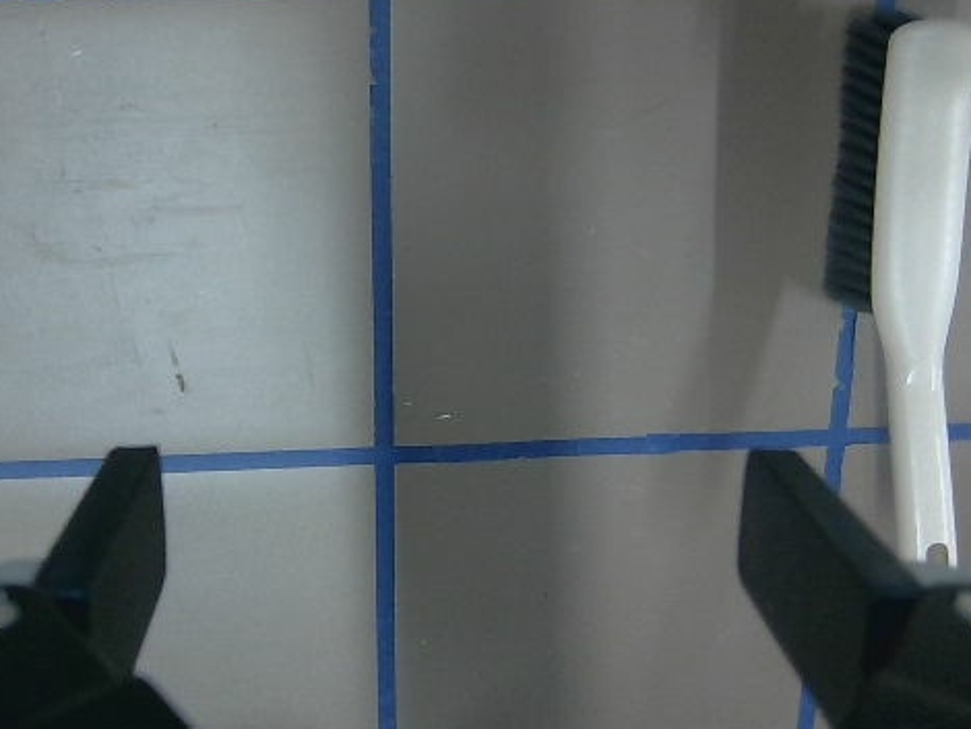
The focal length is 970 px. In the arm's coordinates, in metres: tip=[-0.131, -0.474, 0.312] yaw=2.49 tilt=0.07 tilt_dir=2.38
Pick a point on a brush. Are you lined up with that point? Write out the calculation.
Brush: at (907, 244)
Going straight down, the gripper lands at: (378, 182)
Offset right in the picture ≈ 0.231 m
Offset up in the picture ≈ -0.025 m
Picture right, in the arm's axes = (cos(yaw), sin(yaw)) = (cos(2.49), sin(2.49)) = (-0.795, 0.606)
Picture up, in the arm's axes = (-sin(yaw), cos(yaw)) = (-0.606, -0.795)
Move = offset right × picture right + offset up × picture up = 0.231 × (-0.795, 0.606) + (-0.025) × (-0.606, -0.795) = (-0.168, 0.160) m
Goal = tip + move = (-0.131, -0.474) + (-0.168, 0.160) = (-0.299, -0.314) m
Length of the move = √((-0.168)² + 0.160²) = 0.232 m
Lined up (within 0.02 m)? 0.232 ≥ 0.02, so no
